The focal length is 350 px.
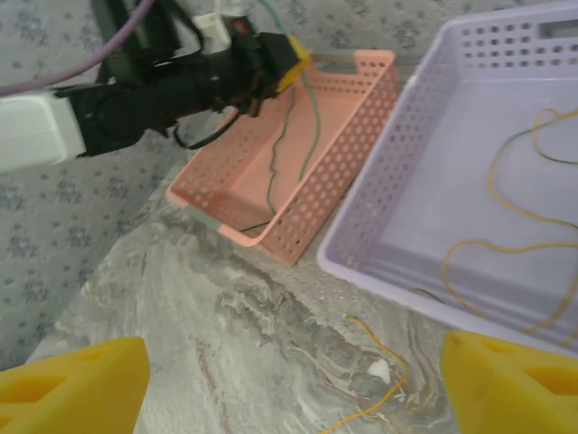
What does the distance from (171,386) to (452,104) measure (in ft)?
1.59

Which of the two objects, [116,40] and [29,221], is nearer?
[116,40]

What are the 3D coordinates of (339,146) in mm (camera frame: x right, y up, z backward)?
(55, 80, -400)

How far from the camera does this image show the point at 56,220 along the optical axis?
620mm

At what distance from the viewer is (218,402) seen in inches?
14.79

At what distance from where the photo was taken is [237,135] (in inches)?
21.31

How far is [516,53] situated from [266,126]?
0.34m

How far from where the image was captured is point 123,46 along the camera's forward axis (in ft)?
1.03

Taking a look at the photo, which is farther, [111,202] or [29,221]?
[111,202]

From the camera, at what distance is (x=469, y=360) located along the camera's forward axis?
0.08m

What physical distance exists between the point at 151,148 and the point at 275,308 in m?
0.48

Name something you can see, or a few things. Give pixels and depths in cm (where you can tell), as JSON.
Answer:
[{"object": "purple basket", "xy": [361, 208], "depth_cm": 34.8}, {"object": "tabletop", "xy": [226, 307], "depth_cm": 44.1}, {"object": "yellow cable", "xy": [392, 353]}]

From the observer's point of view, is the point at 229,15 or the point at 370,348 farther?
the point at 229,15

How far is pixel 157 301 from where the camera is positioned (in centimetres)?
50.5

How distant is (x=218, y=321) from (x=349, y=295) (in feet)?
0.56

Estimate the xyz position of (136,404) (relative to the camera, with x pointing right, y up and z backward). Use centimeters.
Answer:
(-3.9, -4.8, -8.9)

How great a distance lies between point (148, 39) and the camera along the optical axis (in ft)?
1.06

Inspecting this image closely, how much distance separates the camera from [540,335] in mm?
275
